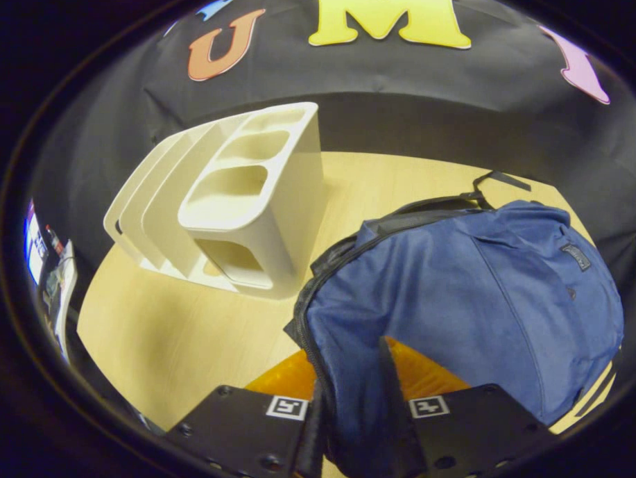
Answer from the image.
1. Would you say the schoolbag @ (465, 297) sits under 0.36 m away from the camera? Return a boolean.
true
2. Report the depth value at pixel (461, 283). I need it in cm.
21.5 cm
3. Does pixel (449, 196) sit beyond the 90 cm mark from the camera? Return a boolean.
false
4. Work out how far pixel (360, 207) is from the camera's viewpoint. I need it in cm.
40.5 cm
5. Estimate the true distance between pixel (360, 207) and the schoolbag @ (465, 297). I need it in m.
0.256 m
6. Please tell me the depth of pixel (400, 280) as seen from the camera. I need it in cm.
22.8 cm
